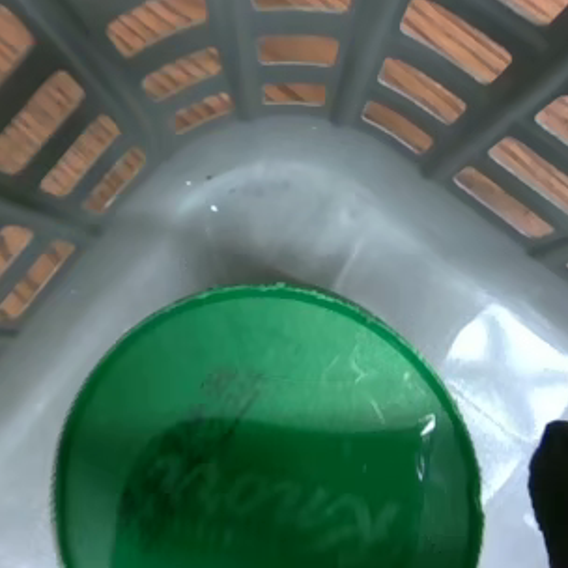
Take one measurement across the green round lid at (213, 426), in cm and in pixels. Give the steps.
True span ≈ 5.9 cm
Endpoints: (66, 426), (464, 426)
Apparent span = 464 − 66 = 398 px
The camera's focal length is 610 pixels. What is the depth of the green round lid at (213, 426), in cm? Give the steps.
Distance from the camera = focal length × true span ÷ apparent span = 610 × 5.9 ÷ 398 = 9.0 cm
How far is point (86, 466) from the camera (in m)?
0.091
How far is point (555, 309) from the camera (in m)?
0.169
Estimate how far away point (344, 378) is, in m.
0.090
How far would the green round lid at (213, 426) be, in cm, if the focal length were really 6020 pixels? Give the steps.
Distance from the camera = focal length × true span ÷ apparent span = 6020 × 5.9 ÷ 398 = 89.2 cm
